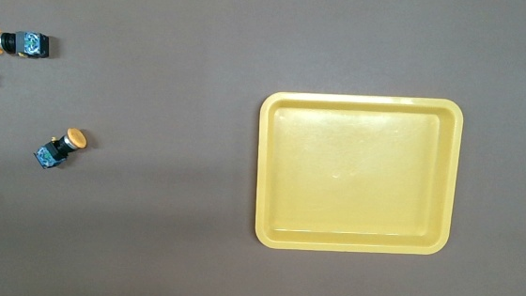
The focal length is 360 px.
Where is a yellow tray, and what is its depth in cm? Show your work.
Position in the image: (357, 170)
Endpoints: (258, 169), (455, 177)
Span in the image = sqrt((455 - 258)^2 + (177 - 169)^2) = 197 px
Real span: about 33.0 cm
Depth = focal length * real span / span in the image = 360 * 33.0 / 197 = 60.3 cm
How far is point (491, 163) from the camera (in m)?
0.626
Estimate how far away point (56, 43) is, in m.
0.608
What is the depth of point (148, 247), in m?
0.659
